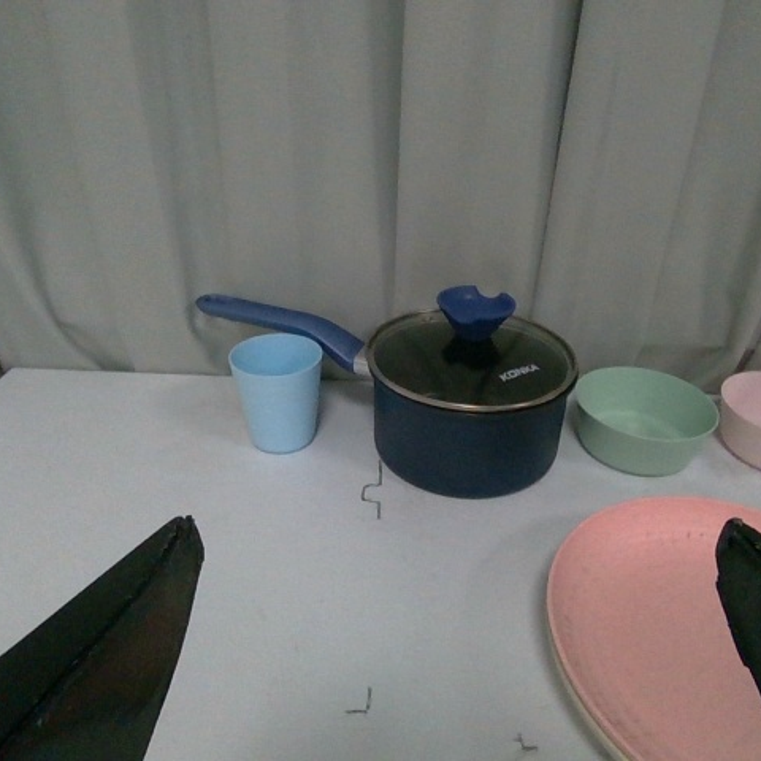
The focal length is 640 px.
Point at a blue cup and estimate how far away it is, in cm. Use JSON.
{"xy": [273, 411], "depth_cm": 51.7}
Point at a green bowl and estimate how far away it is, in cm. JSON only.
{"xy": [644, 420], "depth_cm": 59.9}
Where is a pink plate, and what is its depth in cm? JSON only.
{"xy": [658, 677], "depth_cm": 35.9}
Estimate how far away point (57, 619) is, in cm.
7.5
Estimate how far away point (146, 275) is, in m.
0.580
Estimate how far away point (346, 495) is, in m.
0.508
